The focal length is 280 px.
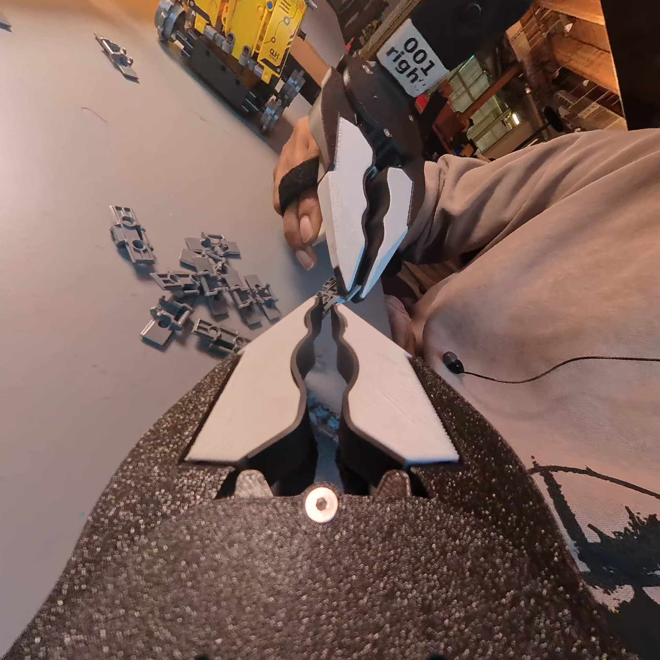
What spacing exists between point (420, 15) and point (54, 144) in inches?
8.46

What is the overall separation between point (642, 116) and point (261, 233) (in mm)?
5279

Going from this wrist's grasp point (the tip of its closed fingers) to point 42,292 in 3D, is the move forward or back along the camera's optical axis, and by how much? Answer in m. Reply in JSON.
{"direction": "back", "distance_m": 0.031}

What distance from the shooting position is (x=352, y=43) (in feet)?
8.144

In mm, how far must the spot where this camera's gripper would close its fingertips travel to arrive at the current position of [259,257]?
106

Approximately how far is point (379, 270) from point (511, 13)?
14.1 cm

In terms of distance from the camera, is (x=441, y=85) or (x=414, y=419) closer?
(x=414, y=419)

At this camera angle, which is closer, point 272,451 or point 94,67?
point 272,451

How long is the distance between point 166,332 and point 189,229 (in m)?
0.085

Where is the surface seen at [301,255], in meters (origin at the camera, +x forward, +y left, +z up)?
(0.193, 0.020, 0.052)

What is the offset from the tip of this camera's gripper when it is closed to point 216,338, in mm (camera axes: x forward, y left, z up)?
(7, 66, -19)

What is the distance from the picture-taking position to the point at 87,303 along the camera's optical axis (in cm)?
13.1

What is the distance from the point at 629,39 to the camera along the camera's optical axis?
2.842 m

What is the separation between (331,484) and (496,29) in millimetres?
272

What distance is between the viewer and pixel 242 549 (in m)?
0.046

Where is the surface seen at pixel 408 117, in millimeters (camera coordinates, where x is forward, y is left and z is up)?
(197, -56, 151)

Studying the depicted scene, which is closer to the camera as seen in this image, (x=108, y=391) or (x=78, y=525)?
(x=78, y=525)

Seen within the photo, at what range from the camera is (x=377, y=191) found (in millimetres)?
178

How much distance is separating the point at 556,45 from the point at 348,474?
734.9 cm

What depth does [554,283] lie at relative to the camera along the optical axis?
23.5 cm

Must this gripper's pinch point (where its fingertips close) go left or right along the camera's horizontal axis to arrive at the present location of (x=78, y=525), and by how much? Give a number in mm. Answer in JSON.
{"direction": "left", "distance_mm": 89}

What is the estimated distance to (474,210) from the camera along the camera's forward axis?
1.159 ft

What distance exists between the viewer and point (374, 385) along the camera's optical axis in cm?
8.4

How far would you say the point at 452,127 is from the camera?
139.54 inches

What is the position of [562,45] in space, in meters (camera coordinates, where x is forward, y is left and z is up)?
(4.409, -3.698, 4.524)

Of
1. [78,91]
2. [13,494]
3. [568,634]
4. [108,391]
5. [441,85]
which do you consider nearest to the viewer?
[568,634]

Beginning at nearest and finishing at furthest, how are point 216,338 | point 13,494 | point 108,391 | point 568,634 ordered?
1. point 568,634
2. point 13,494
3. point 108,391
4. point 216,338
